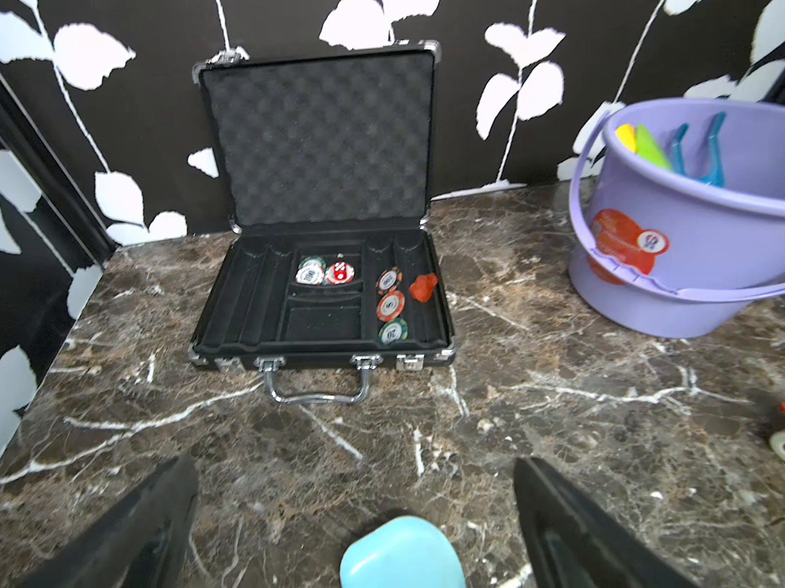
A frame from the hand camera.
* **the black case at (323, 127) lateral offset from jaws:** Left by 3.8 centimeters.
* **tool tip to the black case at (323, 127) along axis:** 41.4 centimeters.
